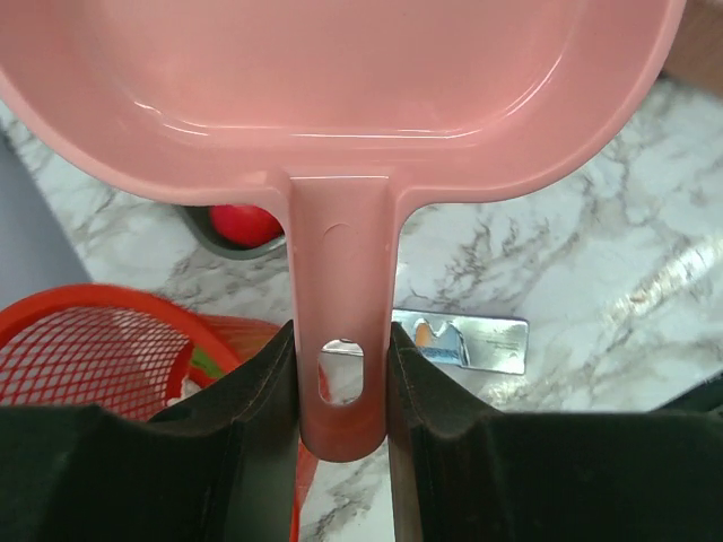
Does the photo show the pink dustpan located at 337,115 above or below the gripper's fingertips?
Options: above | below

above

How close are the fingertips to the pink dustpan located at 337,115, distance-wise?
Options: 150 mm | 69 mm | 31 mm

69 mm

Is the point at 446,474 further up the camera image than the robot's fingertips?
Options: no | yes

no

